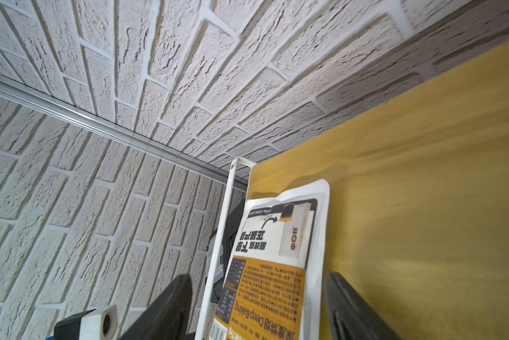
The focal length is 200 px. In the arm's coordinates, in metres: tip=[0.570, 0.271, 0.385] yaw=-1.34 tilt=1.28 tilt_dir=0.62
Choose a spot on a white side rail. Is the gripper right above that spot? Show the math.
White side rail: at (201, 327)
Where the gripper would land: (291, 290)
Offset right in the picture ≈ -0.096 m
Offset up in the picture ≈ -0.016 m
Picture right, in the arm's axes = (cos(yaw), sin(yaw)) = (cos(-1.34), sin(-1.34)) = (0.229, -0.973)
Picture up, in the arm's axes = (-sin(yaw), cos(yaw)) = (0.973, 0.229)
Move = offset right × picture right + offset up × picture up = -0.096 × (0.229, -0.973) + (-0.016) × (0.973, 0.229) = (-0.038, 0.090) m
New position = tip + move = (0.570, 0.271) + (-0.038, 0.090) = (0.532, 0.361) m
Distance to move = √((-0.038)² + 0.090²) = 0.098 m
Lined up (within 0.02 m)? 0.098 ≥ 0.02, so no
